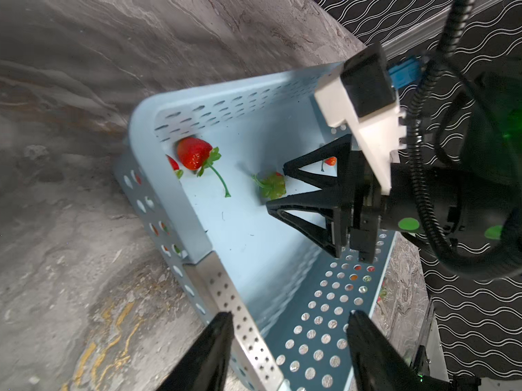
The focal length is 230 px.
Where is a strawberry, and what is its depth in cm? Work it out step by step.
Position in the image: (198, 155)
Edge pixels: (199, 176), (219, 149)
Apparent size = √((219 − 199)² + (176 − 149)²) = 34 px
Actual size ≈ 2.6 cm
Distance from the camera = focal length × actual size / apparent size = 230 × 2.6 / 34 = 17.6 cm
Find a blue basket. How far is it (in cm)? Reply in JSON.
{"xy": [248, 268], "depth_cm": 21.9}
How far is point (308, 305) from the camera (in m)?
0.245
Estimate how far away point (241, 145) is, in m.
0.232
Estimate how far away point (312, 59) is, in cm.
36.9
